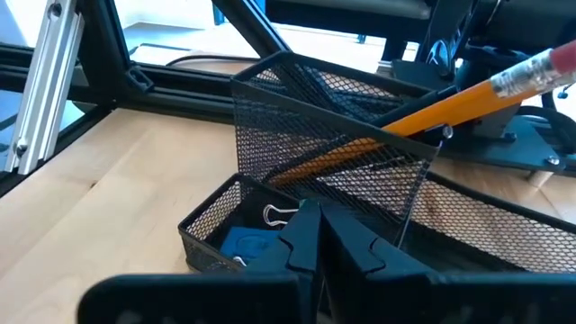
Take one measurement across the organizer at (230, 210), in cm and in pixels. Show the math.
Physical size: about 6.4 cm
Opposite edges: (189, 266), (269, 188)
Apparent size = sqrt((269 - 189)^2 + (266 - 188)^2) = 112 px
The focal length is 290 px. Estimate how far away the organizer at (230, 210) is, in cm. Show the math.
Distance from the camera = focal length * physical size / apparent size = 290 * 6.4 / 112 = 16.6 cm
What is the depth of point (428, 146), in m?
0.11
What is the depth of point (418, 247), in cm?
19.3
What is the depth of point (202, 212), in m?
0.16
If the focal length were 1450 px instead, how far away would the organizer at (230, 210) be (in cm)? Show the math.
Distance from the camera = focal length * physical size / apparent size = 1450 * 6.4 / 112 = 82.9 cm
